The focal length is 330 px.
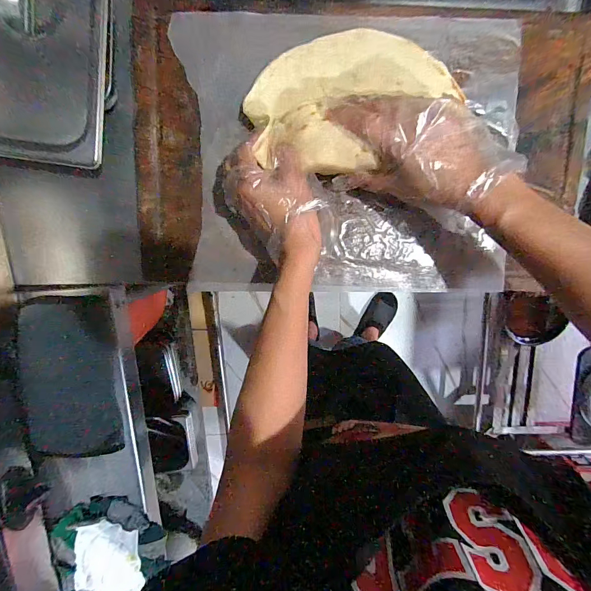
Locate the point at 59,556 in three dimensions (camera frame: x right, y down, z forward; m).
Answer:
(-0.346, 0.384, 0.480)

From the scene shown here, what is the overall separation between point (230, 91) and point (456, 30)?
255mm

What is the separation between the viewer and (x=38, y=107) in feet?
1.156

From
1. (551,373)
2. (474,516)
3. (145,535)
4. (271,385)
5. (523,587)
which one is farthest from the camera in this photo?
(551,373)

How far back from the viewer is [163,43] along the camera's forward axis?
0.349 m

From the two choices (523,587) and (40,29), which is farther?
(40,29)

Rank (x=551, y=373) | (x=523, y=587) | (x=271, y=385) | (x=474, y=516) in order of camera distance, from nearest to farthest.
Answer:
(x=523, y=587) → (x=474, y=516) → (x=271, y=385) → (x=551, y=373)

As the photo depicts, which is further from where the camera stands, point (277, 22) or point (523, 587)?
point (277, 22)

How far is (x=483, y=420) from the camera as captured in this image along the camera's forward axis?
3.684ft

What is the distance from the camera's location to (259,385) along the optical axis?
30.4 centimetres

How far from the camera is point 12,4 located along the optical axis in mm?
340

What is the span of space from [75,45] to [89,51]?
0.050 feet

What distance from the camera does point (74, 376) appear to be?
485 mm

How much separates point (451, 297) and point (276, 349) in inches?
44.80

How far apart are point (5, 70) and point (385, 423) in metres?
0.560

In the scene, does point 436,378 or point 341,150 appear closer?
point 341,150

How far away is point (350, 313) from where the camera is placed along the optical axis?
1262 mm

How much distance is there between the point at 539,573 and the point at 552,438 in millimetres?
1237

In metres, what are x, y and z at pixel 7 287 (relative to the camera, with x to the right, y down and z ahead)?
(-0.355, -0.010, 0.401)

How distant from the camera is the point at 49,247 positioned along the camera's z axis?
1.411 ft

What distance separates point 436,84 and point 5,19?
0.463 m

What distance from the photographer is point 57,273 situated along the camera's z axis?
43.9 centimetres

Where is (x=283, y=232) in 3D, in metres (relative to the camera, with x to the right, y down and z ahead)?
(-0.011, -0.058, 0.304)
